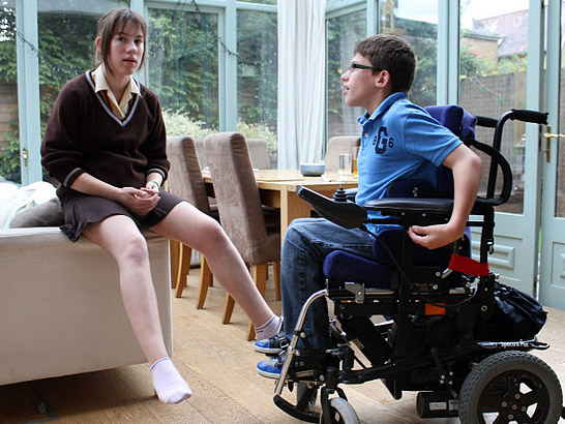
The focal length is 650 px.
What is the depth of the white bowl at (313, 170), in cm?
348.4
